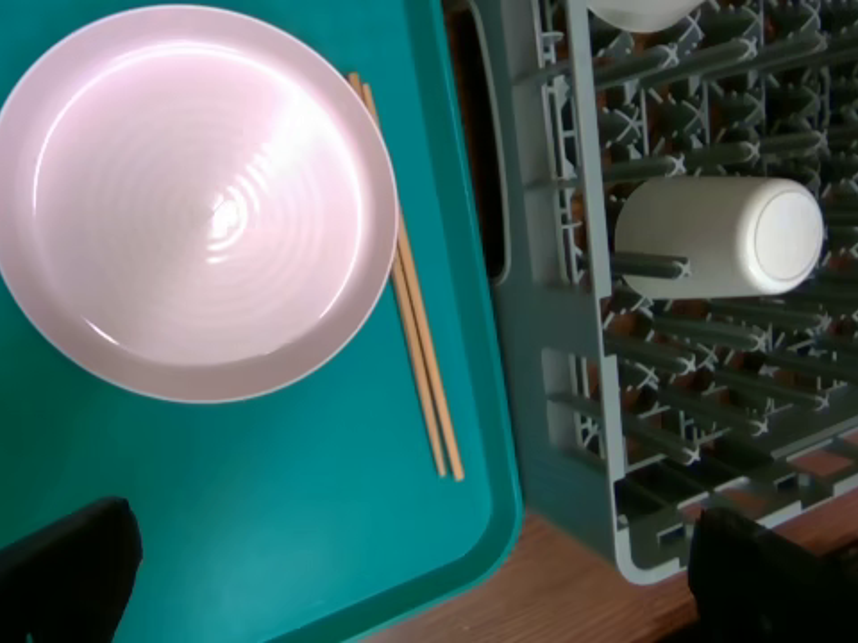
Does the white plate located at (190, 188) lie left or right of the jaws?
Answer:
left
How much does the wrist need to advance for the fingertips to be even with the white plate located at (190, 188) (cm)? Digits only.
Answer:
21.6
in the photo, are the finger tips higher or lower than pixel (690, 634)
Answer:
Higher.
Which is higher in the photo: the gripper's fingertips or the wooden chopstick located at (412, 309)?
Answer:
The wooden chopstick located at (412, 309).
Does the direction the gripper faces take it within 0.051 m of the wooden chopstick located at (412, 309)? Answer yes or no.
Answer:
No.
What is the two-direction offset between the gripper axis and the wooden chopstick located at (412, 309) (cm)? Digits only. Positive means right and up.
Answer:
(-0.3, -6.9)
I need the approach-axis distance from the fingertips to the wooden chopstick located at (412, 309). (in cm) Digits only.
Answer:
23.7
